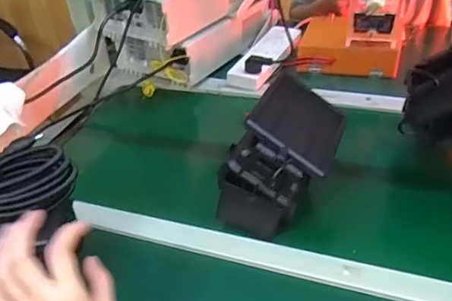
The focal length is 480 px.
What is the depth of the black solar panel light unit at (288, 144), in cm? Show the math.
Endpoints: (320, 96), (227, 227)
True size ≈ 22.2 cm
Size in the image = sqrt((320 - 227)^2 + (227 - 96)^2) = 161 px
Depth = focal length * true size / size in the image = 480 * 22.2 / 161 = 66.2 cm
